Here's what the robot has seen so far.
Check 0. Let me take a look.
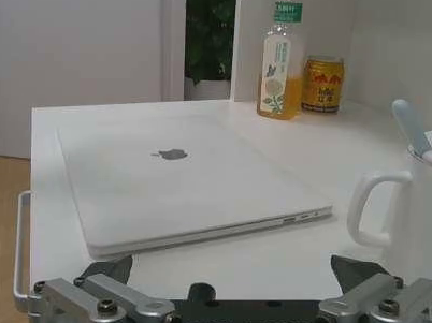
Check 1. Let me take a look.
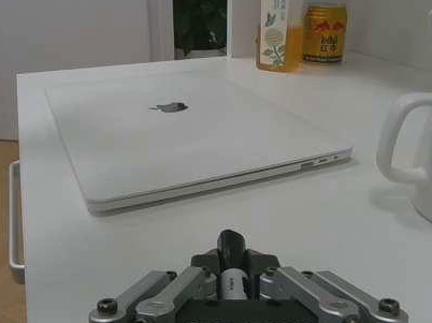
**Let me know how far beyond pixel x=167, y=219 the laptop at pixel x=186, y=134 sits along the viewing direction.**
0.10 meters

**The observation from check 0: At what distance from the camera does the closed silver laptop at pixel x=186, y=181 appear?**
0.41 meters

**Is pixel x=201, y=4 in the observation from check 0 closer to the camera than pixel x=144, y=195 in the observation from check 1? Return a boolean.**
False

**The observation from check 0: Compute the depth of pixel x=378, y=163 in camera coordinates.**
0.52 meters

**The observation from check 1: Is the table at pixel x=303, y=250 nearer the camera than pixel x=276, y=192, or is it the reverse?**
The table at pixel x=303, y=250

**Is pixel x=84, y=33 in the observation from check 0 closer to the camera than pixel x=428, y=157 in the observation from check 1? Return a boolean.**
False

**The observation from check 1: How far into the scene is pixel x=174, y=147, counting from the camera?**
0.34 meters

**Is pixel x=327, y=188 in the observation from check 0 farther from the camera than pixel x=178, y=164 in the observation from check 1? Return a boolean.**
True

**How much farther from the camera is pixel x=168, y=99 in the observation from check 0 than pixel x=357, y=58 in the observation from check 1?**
1.55 meters

